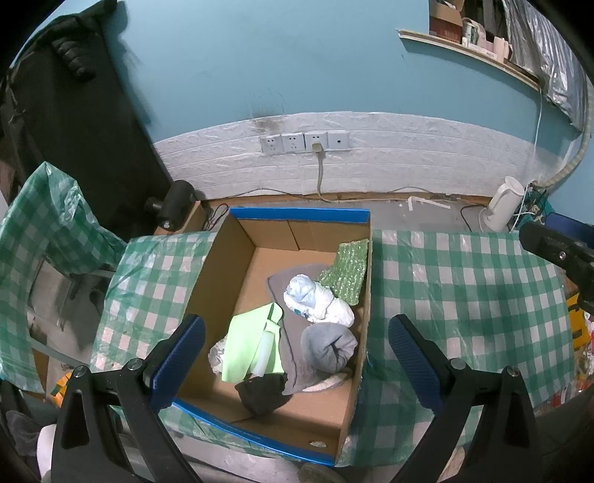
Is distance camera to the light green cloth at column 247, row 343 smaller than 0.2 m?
No.
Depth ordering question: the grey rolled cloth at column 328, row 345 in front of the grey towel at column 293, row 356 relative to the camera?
Yes.
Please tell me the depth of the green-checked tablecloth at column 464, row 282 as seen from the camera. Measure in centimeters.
Around 34.0 cm.
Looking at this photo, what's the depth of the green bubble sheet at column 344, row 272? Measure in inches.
Around 12.4 in.
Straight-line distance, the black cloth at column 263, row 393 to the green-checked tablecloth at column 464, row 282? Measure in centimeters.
Around 39.1 cm.
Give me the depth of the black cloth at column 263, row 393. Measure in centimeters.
Around 25.7 cm.
